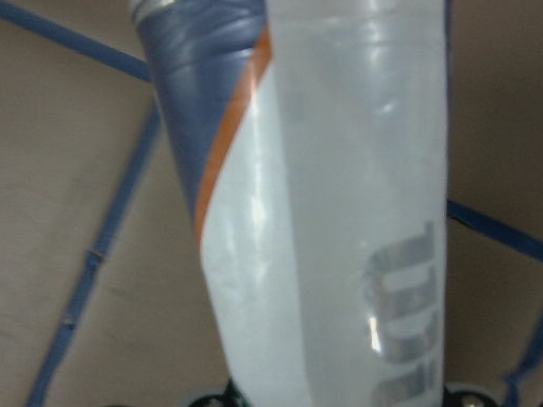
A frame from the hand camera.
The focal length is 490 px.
23 in — is the surface at (520,375) closer than that to the camera?
yes
Find the distance between the surface at (109,181) and the surface at (540,206).
9.2 in
In this picture, how far from the camera is the surface at (540,206)?
10.0 in
What distance is the surface at (148,83) from the camera at?
10.6 in
In this picture, how far from the camera is the surface at (109,181)?
10.9 in
